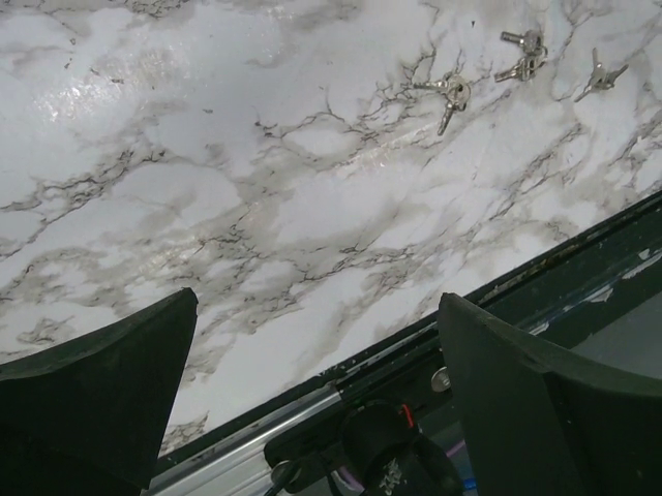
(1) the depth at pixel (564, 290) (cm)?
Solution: 45.3 cm, roughly.
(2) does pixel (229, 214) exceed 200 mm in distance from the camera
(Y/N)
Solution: Y.
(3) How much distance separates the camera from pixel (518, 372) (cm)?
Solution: That's 8.7 cm.
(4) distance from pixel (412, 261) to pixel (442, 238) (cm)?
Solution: About 3.5 cm.
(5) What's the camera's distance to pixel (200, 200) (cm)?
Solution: I'd estimate 28.2 cm.
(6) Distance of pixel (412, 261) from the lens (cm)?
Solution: It's roughly 36.5 cm from the lens.
